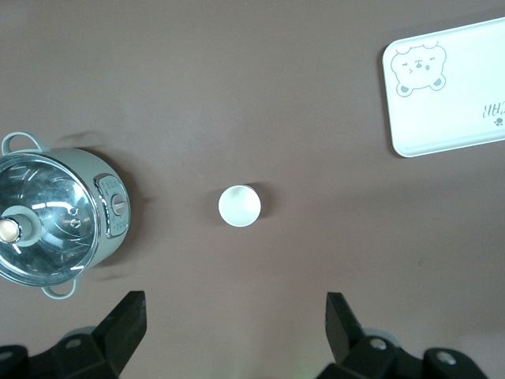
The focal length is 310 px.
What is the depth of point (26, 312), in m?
0.712
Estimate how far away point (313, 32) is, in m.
0.582
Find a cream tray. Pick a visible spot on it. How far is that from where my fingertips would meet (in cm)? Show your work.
Where the fingertips would meet: at (235, 308), depth ≈ 16.4 cm
Cream tray: at (450, 118), depth ≈ 59.2 cm
Forward = object depth - fingertip depth = 59.2 - 16.4 = 42.8 cm
Right of the fingertips ≈ 39.2 cm
Down from the fingertips ≈ -20.7 cm
Total distance = sqrt(forward^2 + right^2 + down^2) = sqrt(42.8^2 + 39.2^2 + (-20.7)^2) = 61.6 cm
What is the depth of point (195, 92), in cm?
61.1
